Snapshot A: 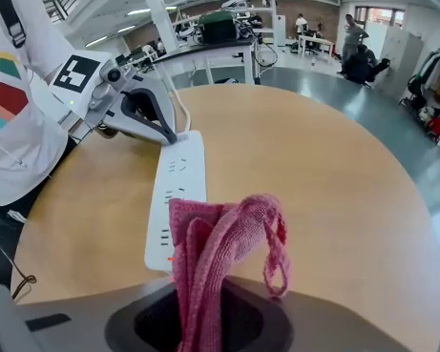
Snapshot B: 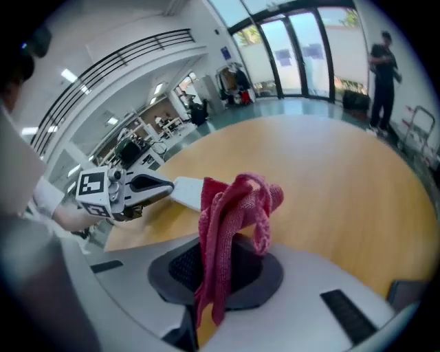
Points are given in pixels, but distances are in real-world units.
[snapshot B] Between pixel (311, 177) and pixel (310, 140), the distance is 124 millimetres.
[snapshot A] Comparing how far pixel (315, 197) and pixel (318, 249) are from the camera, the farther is pixel (315, 197).
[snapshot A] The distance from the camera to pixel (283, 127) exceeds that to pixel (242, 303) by 181 millimetres.
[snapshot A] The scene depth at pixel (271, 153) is 205 millimetres.
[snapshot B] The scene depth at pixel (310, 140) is 194 millimetres.
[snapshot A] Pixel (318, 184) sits 169 millimetres from the camera.
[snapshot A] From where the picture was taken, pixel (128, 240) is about 148 millimetres away.
